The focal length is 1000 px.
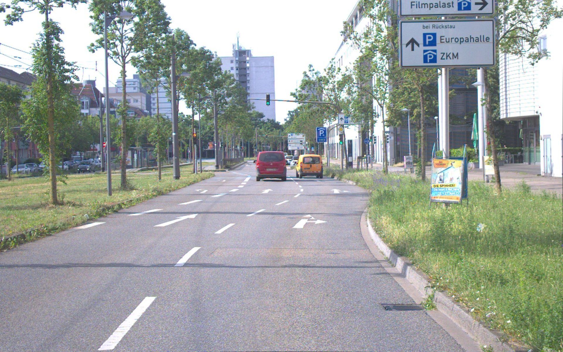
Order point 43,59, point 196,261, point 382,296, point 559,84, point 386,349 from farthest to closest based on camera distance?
point 559,84 > point 43,59 > point 196,261 > point 382,296 > point 386,349

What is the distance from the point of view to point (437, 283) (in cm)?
1080

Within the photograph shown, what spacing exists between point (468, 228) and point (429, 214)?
290cm

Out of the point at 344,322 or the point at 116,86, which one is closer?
the point at 344,322

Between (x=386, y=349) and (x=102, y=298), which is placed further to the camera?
(x=102, y=298)

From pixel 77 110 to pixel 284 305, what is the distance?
1774 centimetres

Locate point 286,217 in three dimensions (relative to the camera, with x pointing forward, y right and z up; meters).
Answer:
(24.73, 0.16, -1.10)

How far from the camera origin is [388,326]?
915 centimetres

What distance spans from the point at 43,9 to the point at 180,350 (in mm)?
20620

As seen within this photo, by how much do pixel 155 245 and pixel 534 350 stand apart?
10.8m

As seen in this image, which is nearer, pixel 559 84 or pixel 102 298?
pixel 102 298

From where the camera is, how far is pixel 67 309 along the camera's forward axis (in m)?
10.0

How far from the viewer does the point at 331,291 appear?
11.4 meters

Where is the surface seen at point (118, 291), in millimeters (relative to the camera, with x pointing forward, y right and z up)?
(11314, -1811, -1329)

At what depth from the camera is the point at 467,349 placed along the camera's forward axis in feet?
26.7

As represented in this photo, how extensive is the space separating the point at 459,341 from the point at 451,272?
298 cm

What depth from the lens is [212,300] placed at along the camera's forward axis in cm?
1070

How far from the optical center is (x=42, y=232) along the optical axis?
1824 cm

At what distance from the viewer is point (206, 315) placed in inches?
379

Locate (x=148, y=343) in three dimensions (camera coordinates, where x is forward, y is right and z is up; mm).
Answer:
(8332, -1086, -1405)

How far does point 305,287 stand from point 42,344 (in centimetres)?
427

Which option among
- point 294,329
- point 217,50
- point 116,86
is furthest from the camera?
point 217,50

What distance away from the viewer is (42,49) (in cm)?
2649
